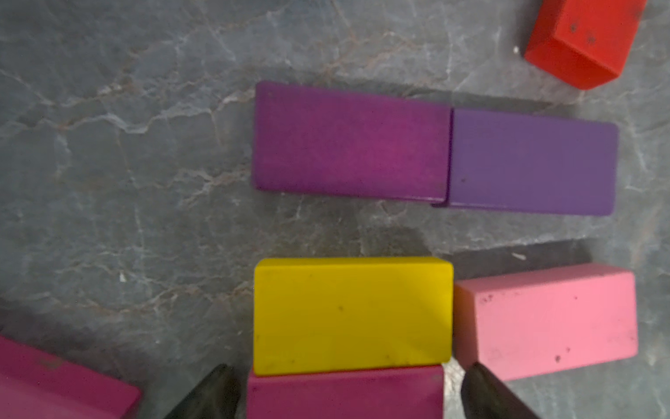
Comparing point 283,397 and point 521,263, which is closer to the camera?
point 283,397

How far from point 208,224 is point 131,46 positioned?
56mm

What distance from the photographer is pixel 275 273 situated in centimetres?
8.5

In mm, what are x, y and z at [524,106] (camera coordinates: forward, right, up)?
(108, 71, 36)

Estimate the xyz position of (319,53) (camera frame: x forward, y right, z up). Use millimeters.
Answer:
(100, -5, 49)

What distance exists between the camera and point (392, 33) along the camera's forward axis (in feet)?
0.335

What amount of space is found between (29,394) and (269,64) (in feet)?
0.353

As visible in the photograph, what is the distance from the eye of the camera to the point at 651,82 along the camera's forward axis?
114 millimetres

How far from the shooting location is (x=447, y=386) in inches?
4.23

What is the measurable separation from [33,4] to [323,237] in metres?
0.108

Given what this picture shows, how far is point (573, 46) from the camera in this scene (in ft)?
0.309

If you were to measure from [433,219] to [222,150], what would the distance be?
0.075 m

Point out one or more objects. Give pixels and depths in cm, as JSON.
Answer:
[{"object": "magenta block", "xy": [344, 418], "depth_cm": 8.8}, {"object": "yellow block", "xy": [353, 314], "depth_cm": 8.8}]

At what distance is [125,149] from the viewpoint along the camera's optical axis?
94mm

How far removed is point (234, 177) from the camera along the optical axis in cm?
9.8

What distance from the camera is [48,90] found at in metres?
0.092
